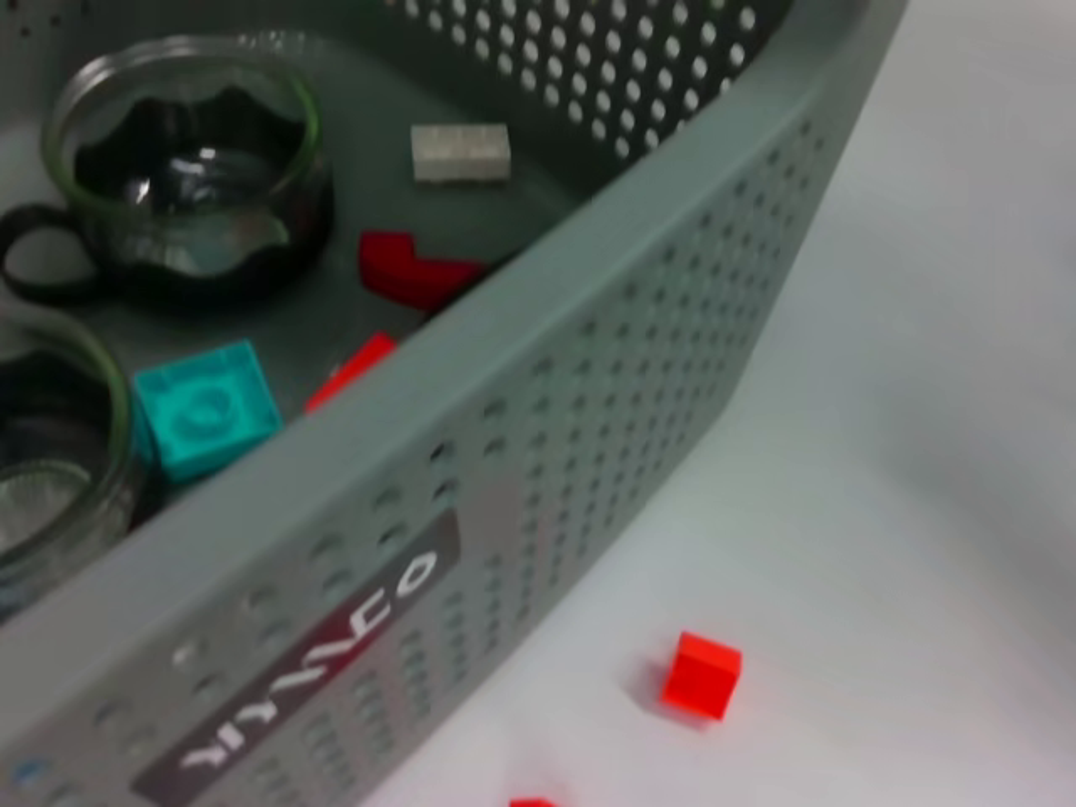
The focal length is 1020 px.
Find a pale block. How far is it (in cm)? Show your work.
Pixel: (463, 152)
Edge pixels: (412, 155), (510, 152)
Size in pixels = sqrt((510 - 412)**2 + (155 - 152)**2) = 98 px
Physical size ~ 3.2 cm
Depth = focal length * physical size / size in pixels = 1020 * 3.2 / 98 = 33.3 cm
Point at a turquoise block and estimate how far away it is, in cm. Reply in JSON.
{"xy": [207, 409], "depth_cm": 27.5}
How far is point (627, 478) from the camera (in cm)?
23.1
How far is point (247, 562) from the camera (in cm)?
10.2
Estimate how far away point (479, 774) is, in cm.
24.5
